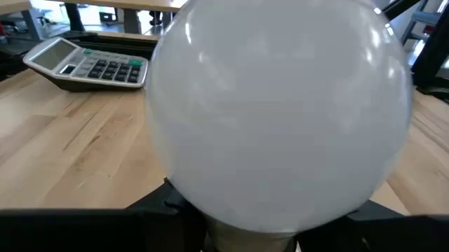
> What depth does the camera see the grey calculator at?
25.6 cm.
> What distance separates the globe from the camera?
4.8 cm.
> Is the grey calculator on the left or right of the gripper as seen in the photo?
Left.
> How much up-down offset separates the grey calculator from the TCP's approach line in the tool frame?
3.6 cm up.
> Calculate the gripper-frame translation, excluding approach, that aligns the gripper with the globe.
0.2 cm to the right, 4.1 cm up.
